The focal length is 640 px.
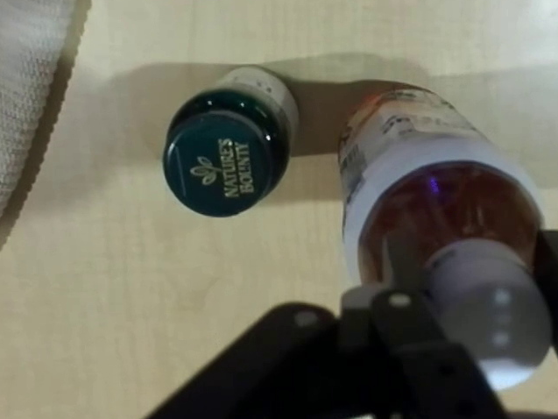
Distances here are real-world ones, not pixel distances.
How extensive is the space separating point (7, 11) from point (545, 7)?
0.262m

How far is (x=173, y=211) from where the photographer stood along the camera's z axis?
0.368 meters

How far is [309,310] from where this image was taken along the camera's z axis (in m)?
0.120

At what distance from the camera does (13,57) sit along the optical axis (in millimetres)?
333

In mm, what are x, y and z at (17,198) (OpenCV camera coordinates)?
(-141, -6, 374)

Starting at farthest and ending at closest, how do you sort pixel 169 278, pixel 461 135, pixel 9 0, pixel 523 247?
pixel 169 278 → pixel 9 0 → pixel 461 135 → pixel 523 247

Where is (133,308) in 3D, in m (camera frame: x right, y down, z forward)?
(-0.084, 0.058, 0.391)

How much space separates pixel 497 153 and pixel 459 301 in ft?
0.220

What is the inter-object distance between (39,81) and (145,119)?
0.172 feet

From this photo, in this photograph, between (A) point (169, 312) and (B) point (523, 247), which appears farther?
(A) point (169, 312)

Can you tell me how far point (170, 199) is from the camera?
0.366m

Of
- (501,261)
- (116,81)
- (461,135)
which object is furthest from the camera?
(116,81)

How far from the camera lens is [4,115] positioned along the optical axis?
13.48 inches

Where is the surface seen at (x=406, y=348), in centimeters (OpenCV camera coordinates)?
(2.1, 2.3, 10.2)

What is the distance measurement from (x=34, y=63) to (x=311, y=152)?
0.142m

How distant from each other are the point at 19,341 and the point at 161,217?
11.9 cm

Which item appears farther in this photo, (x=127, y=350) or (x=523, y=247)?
(x=127, y=350)

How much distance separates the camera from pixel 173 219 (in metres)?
0.370

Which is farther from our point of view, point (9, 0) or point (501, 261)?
point (9, 0)

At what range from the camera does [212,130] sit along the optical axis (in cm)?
23.9

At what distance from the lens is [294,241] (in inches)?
14.48

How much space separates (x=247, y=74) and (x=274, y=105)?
1.88 inches

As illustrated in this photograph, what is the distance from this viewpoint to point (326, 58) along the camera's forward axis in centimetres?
33.2
